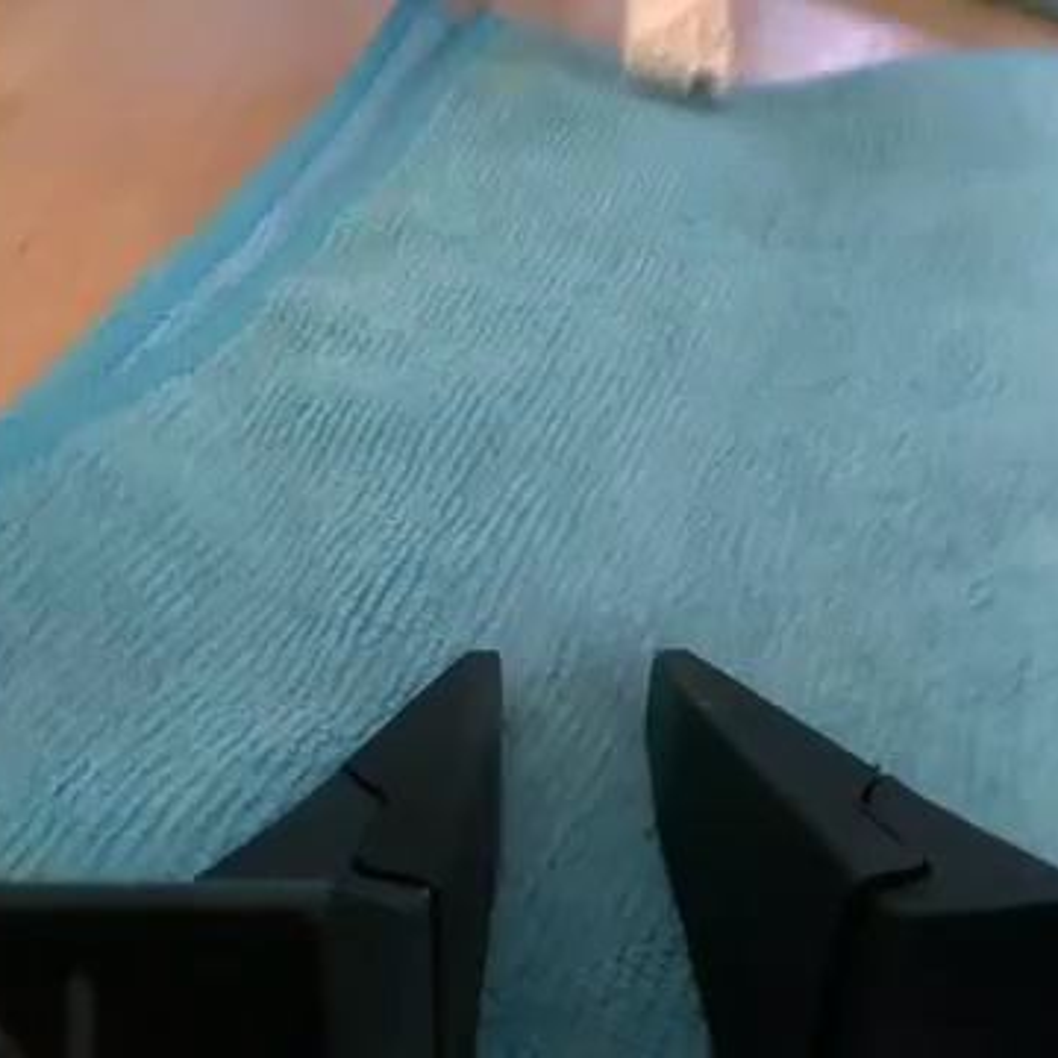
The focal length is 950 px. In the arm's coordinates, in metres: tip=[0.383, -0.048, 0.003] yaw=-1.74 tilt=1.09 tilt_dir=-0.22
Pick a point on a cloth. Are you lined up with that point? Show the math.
Cloth: pixel (565, 706)
Where the gripper would land, going straight down: (566, 724)
Error right in the image ~ 0.000 m
Error up in the image ~ 0.003 m
Image right, in the arm's axes = (cos(yaw), sin(yaw)) = (cos(-1.74), sin(-1.74)) = (-0.168, -0.986)
Image up, in the arm's axes = (-sin(yaw), cos(yaw)) = (0.986, -0.168)
Move = error right * image right + error up * image up = 0.000 * (-0.168, -0.986) + 0.003 * (0.986, -0.168) = (0.003, -0.001) m
New position = tip + move = (0.383, -0.048) + (0.003, -0.001) = (0.386, -0.049) m
Distance to move = sqrt(0.003**2 + (-0.001)**2) = 0.003 m
Lined up (within 0.02 m)? 0.003 < 0.02, so yes
